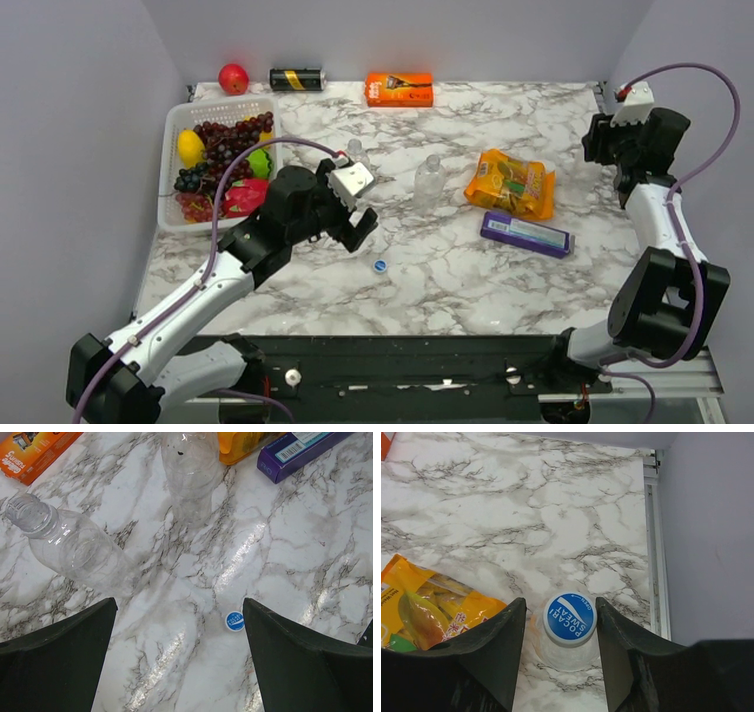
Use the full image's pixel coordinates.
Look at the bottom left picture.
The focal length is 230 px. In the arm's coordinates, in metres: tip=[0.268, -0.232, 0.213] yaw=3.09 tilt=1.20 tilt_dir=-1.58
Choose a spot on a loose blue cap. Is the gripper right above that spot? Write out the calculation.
Loose blue cap: pixel (235, 621)
Going straight down, the gripper lands at: (199, 629)
Offset right in the picture ≈ 0.052 m
Offset up in the picture ≈ 0.010 m
Picture right, in the arm's axes = (cos(yaw), sin(yaw)) = (cos(3.09), sin(3.09)) = (-0.999, 0.052)
Picture up, in the arm's axes = (-sin(yaw), cos(yaw)) = (-0.052, -0.999)
Move = offset right × picture right + offset up × picture up = 0.052 × (-0.999, 0.052) + 0.010 × (-0.052, -0.999) = (-0.052, -0.007) m
Target = tip + move = (0.268, -0.232) + (-0.052, -0.007) = (0.216, -0.239) m
Distance to move = √((-0.052)² + (-0.007)²) = 0.052 m
Lined up (within 0.02 m)? 0.052 ≥ 0.02, so no
